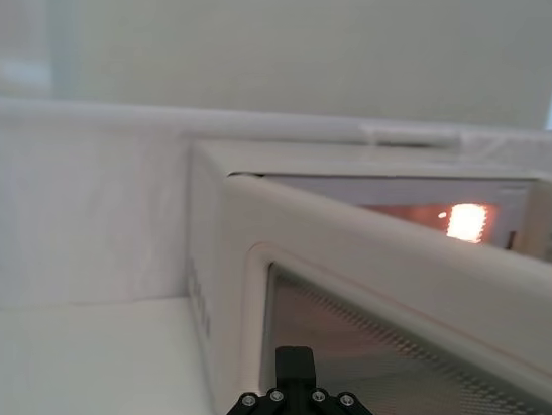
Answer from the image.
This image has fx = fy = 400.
So how far away from us is the spot at pixel 414,141 in this picture? In m, please.
=> 0.699
Tell me the distance from the viewpoint to the spot at pixel 495,260. In m, please.
=> 0.193
Distance of the spot at pixel 374,309 relative to the spot at pixel 495,260? In m, please.
=> 0.072
What's the range from the camera to the spot at pixel 300,248? In m, please.
=> 0.272
how far away is the spot at pixel 406,255 from the camera in this shot
In m, please.
=> 0.214
How far is the spot at pixel 97,34 from me, looking through this camera? In m, please.
=> 0.594
What's the camera depth reading for the spot at pixel 161,232? In m, please.
=> 0.604
